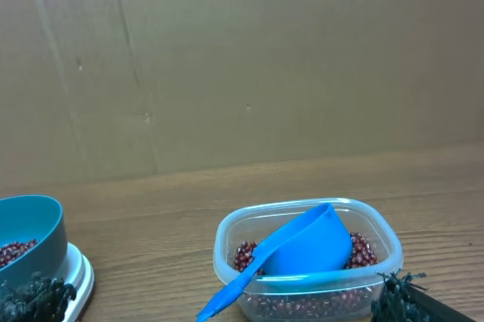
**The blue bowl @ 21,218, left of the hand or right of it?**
For the blue bowl @ 21,218, it's left.

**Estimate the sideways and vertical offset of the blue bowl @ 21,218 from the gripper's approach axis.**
Shift 24.6 cm to the left and 13.4 cm down.

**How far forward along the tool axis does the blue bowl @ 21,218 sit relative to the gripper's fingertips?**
About 25.5 cm, forward only.

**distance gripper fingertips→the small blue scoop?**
Around 17.7 cm to the small blue scoop.

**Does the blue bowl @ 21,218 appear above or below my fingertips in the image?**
The blue bowl @ 21,218 appears above the fingertips in the image.

